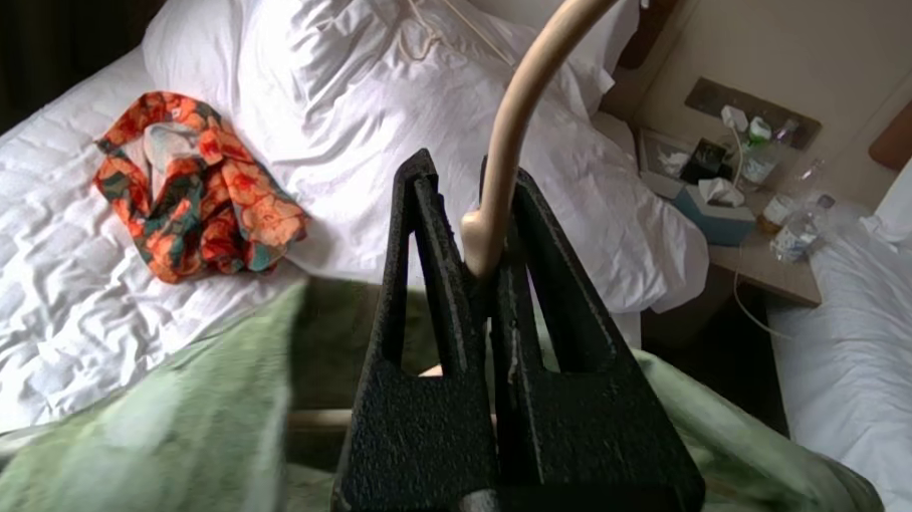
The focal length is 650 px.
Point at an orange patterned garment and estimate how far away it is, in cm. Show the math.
Location: (203, 208)
Edge pixels: (136, 243), (245, 148)
Apparent span = sqrt((245 - 136)^2 + (243 - 148)^2) = 145 px
Real span ≈ 22.6 cm
Depth = focal length * real span / apparent span = 650 * 22.6 / 145 = 101.3 cm
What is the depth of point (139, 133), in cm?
115.6
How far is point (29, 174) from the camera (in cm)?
106.7
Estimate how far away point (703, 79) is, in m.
1.733
